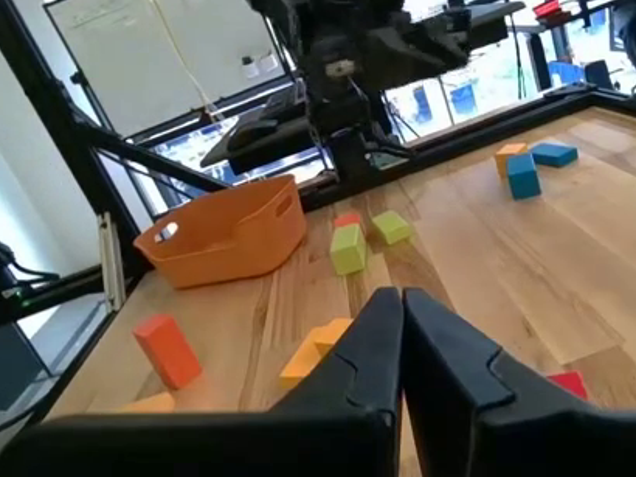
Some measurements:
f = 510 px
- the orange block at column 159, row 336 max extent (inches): 2.6
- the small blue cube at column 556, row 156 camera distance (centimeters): 59.2
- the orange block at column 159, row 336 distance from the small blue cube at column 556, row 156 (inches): 18.4
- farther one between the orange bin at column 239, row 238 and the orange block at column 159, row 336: orange bin
